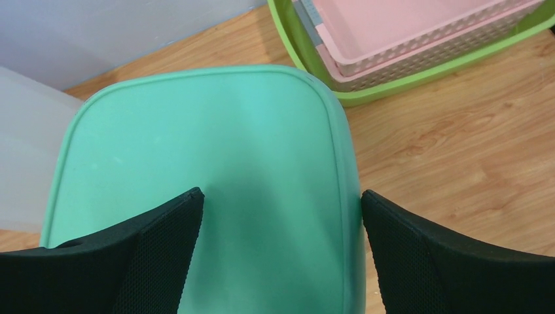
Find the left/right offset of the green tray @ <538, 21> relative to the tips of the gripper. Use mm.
Right 322 mm
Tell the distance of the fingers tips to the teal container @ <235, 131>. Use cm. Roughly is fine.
4 cm
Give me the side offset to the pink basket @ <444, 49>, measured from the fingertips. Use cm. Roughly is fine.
Right 20 cm
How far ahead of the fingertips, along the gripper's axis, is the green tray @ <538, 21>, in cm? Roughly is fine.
29 cm
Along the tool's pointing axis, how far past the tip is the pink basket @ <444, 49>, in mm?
258 mm
